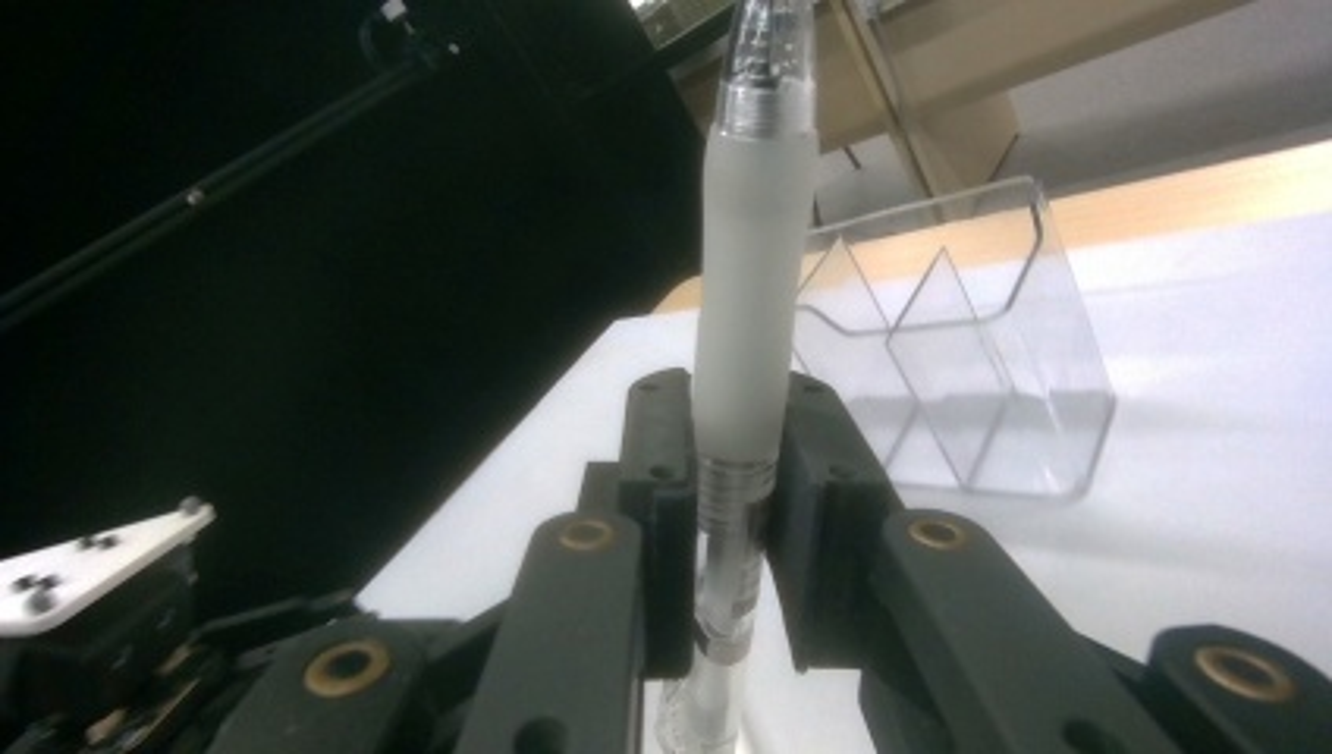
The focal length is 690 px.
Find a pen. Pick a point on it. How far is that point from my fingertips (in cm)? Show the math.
Where the fingertips would meet: pixel (718, 417), depth ≈ 11.2 cm
Pen: pixel (761, 158), depth ≈ 6.9 cm
Ahead = object depth − fingertip depth = 6.9 − 11.2 = -4.3 cm
Right of the fingertips ≈ 0.1 cm
Down from the fingertips ≈ -2.9 cm
Distance = √(ahead² + right² + down²) = √((-4.3)² + 0.1² + (-2.9)²) = 5.2 cm
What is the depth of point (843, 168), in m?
2.666
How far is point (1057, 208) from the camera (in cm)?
43.6
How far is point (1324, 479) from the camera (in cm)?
20.4
